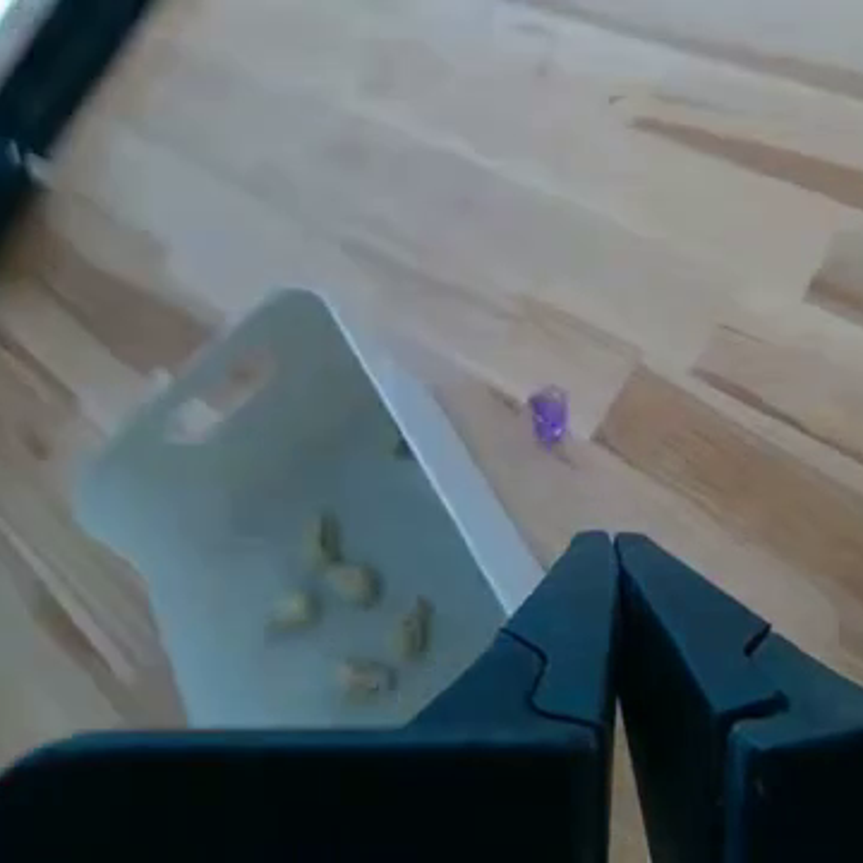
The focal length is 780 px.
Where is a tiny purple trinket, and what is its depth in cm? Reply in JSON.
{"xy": [550, 399], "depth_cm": 33.4}
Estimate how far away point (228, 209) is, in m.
0.45
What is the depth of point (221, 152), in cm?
46.7
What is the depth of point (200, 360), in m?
0.30
